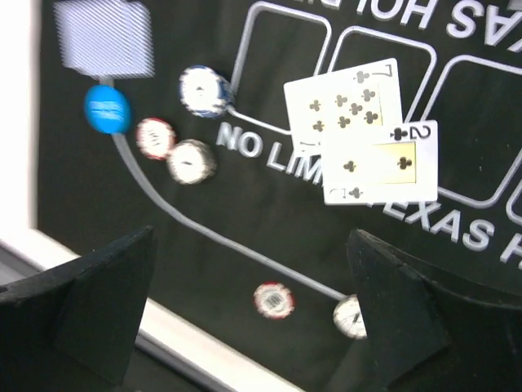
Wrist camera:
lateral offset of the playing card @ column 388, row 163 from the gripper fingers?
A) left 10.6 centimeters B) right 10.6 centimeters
B) right 10.6 centimeters
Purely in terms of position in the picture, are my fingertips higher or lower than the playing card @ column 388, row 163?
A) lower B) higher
A) lower
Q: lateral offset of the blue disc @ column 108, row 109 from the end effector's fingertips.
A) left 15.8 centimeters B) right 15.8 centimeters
A) left 15.8 centimeters
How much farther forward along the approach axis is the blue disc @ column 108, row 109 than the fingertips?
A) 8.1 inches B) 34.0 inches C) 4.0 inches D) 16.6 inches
A) 8.1 inches
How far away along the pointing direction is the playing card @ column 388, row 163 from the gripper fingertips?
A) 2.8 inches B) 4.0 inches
B) 4.0 inches
